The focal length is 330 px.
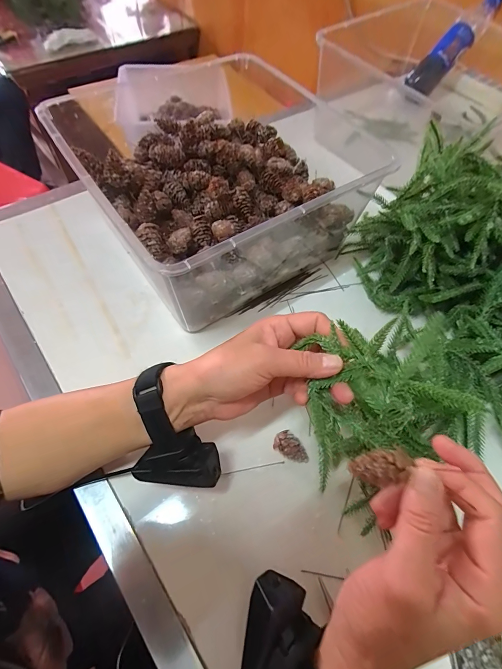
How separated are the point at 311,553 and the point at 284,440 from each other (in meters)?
0.097

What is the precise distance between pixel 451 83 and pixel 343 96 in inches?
10.65

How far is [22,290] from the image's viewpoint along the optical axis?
0.407m

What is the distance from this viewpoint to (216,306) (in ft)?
1.226

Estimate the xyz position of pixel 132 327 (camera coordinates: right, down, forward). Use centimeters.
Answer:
(-14.3, -0.8, 39.7)

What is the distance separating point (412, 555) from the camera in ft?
0.550

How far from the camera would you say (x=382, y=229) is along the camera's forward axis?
459 millimetres

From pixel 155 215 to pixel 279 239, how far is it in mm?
149

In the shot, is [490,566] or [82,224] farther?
[82,224]

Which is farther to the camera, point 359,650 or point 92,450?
point 92,450

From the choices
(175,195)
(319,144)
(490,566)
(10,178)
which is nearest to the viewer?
(490,566)

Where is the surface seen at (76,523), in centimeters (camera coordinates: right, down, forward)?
(-25.8, 28.0, 48.8)

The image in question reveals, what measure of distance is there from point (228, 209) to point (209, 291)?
4.31 inches

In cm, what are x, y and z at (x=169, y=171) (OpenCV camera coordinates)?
(-10.1, -20.3, 40.9)

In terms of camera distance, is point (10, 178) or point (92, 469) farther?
point (10, 178)

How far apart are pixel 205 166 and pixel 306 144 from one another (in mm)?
302

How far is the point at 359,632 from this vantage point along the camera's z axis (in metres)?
0.175

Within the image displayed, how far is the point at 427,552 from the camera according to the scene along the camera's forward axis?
16.6cm

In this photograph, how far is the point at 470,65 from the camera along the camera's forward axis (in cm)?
71.8

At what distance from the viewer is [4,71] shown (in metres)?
1.134

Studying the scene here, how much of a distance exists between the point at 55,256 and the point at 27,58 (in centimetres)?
120.5

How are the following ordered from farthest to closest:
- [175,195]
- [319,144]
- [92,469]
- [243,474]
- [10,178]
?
[10,178]
[319,144]
[175,195]
[243,474]
[92,469]

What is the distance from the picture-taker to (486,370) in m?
0.326
